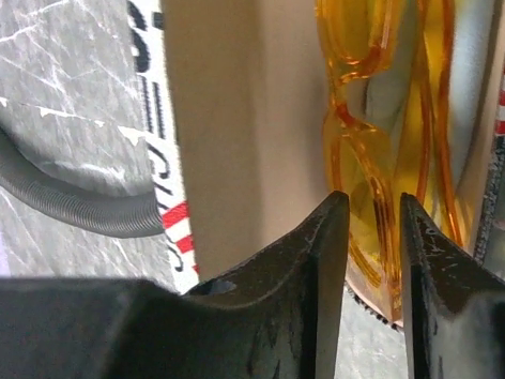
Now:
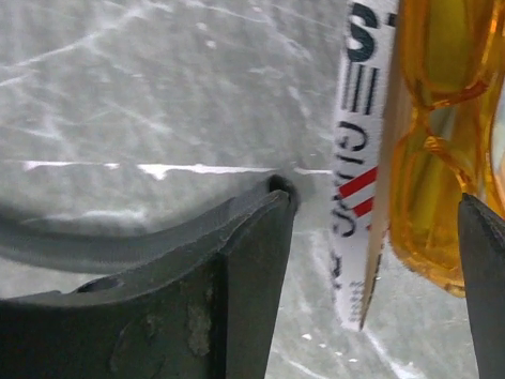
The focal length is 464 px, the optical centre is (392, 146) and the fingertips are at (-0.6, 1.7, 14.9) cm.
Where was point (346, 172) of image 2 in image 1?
[162, 196]
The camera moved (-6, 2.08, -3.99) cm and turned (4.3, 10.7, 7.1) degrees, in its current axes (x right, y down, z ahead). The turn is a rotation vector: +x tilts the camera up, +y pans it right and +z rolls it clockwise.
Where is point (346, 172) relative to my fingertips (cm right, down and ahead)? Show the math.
Same point in image 1: (162, 196)
Lens distortion: small
With the camera's turn undone = (162, 196) rotated by (-4.3, -10.7, -7.1) degrees = (49, 278)
Disparity in x = 49 - 346 = -297 px
Pixels from centre = 49 - 392 = -343 px
Depth = (focal length · move right - pixels from centre · move ahead) / disparity = (464 · (-6) - (-343) · (-3.99)) / (-297) = (-2784 - 1368.57) / (-297) = -4152.57 / (-297) = 14.0 cm
Right of the camera = (x - centre x) · depth / focal length = (346 - 392) · 14.0 / 464 = -1.4 cm
Down from the camera = (y - centre y) · depth / focal length = (172 - 146) · 14.0 / 464 = 0.8 cm
Offset = (right, down, depth) - fingertips = (-1.4, 0.8, 14.0) - (-0.6, 1.7, 14.9) = (-0.8, -0.9, -0.9) cm
Between the fingers? maybe
